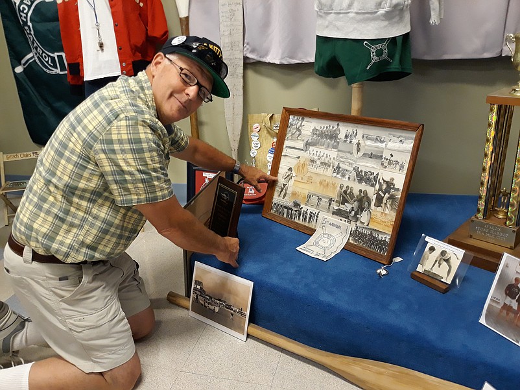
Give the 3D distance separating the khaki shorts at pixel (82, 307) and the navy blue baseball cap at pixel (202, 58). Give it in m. ~0.92 m
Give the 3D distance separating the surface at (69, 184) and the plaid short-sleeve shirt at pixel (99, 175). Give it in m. ~0.10 m
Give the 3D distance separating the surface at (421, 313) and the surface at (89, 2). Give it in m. ~2.02 m
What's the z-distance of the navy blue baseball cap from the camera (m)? ~2.00 m
